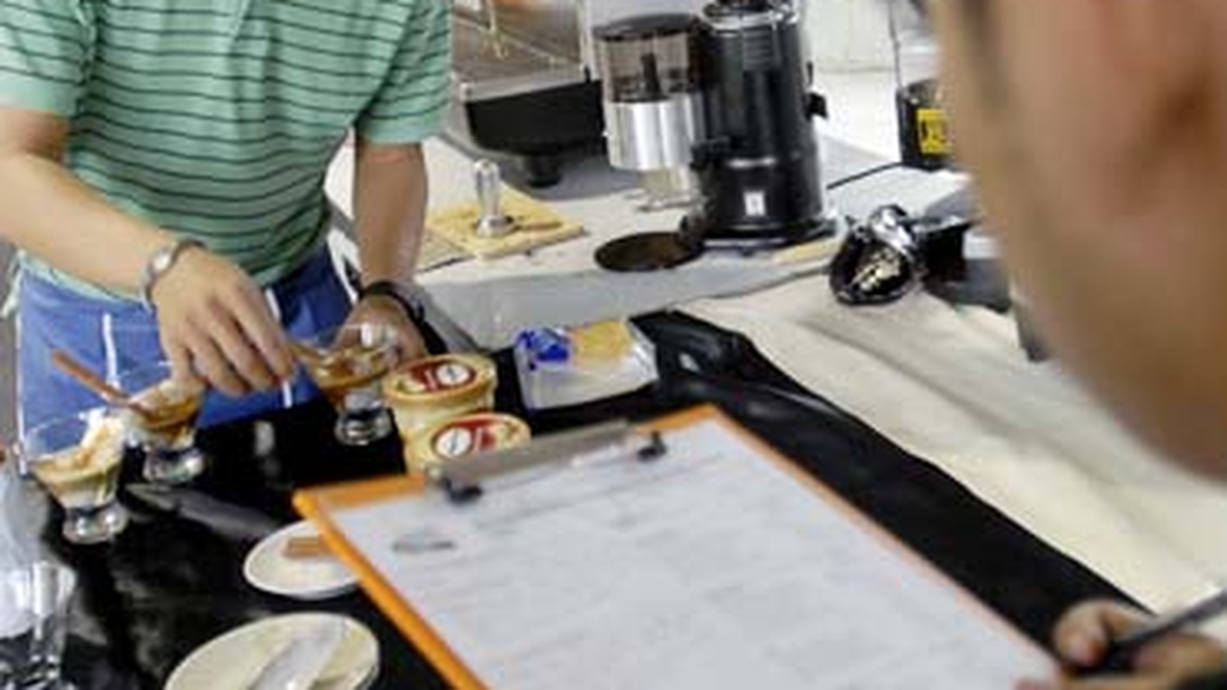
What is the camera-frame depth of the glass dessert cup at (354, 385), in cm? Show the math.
Opposite edges: (365, 323), (365, 446)
True size across the view ≈ 11.4 cm
Size in the image = 446 - 323 = 123 px
Focal length ≈ 1570 px
Distance from the camera = focal length × true size / size in the image = 1570 × 11.4 / 123 = 145.5 cm
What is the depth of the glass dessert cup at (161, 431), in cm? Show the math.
Opposite edges: (158, 365), (182, 484)
True size across the view ≈ 10.7 cm
Size in the image = √((182 - 158)² + (484 - 365)²) = 121 px
Distance from the camera = focal length × true size / size in the image = 1570 × 10.7 / 121 = 138.8 cm
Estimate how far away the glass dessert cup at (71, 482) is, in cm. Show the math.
Opposite edges: (91, 409), (90, 545)
True size across the view ≈ 11.3 cm
Size in the image = √((91 - 90)² + (545 - 409)²) = 136 px
Distance from the camera = focal length × true size / size in the image = 1570 × 11.3 / 136 = 130.4 cm
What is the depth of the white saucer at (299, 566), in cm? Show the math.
Opposite edges: (243, 575), (354, 575)
True size across the view ≈ 8.4 cm
Size in the image = 354 - 243 = 111 px
Distance from the camera = focal length × true size / size in the image = 1570 × 8.4 / 111 = 118.8 cm
